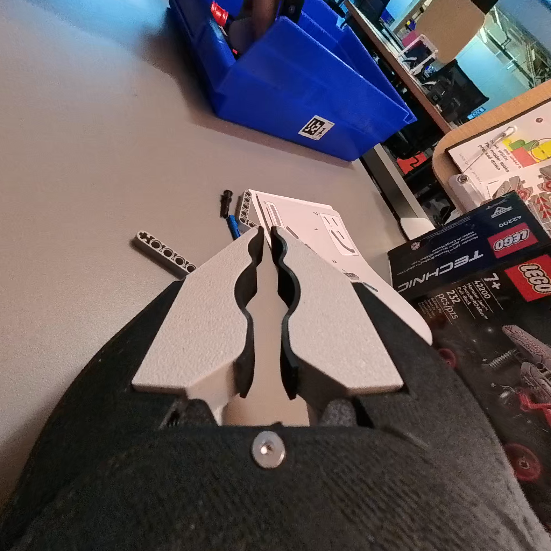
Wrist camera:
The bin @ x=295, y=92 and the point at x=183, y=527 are 12 inches apart.
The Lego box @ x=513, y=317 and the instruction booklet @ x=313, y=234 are 7 inches apart.
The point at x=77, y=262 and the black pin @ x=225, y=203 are 4 inches apart.
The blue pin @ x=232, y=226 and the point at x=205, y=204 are 1 inch apart.
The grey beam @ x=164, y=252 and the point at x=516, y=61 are 272 inches apart.
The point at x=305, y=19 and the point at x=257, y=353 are 19 inches apart.
